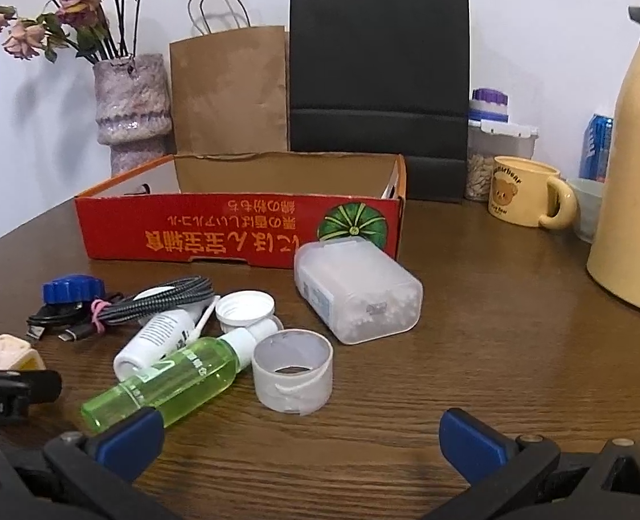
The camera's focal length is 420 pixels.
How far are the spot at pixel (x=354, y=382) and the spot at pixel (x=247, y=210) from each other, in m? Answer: About 0.187 m apart.
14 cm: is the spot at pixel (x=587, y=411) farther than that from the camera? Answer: yes
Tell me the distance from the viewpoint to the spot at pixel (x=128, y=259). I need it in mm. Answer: It's about 411 mm away.
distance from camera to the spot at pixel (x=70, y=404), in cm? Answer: 21.3 cm, roughly.
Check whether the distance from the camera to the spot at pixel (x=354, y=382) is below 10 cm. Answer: no
